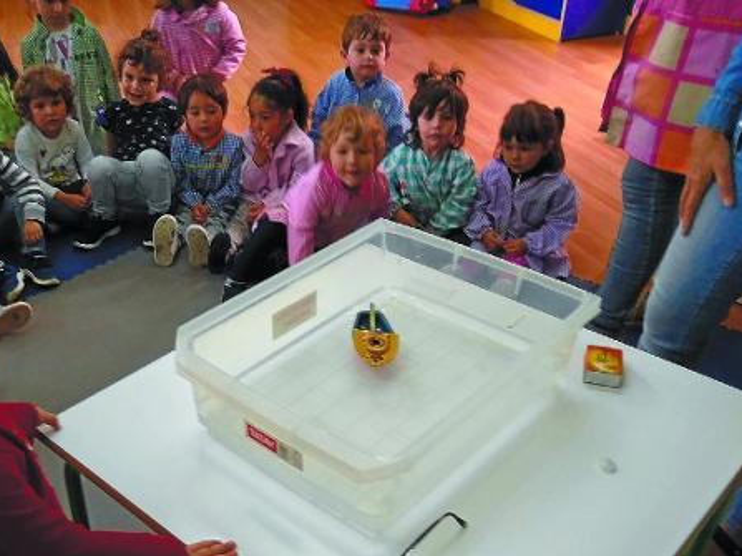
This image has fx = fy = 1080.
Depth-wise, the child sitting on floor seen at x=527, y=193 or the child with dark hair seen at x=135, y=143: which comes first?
The child sitting on floor, I think.
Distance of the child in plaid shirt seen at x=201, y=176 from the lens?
Maybe 11 feet.
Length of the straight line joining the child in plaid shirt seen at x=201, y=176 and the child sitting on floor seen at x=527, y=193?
About 3 feet apart.
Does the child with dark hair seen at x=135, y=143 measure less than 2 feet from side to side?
Yes
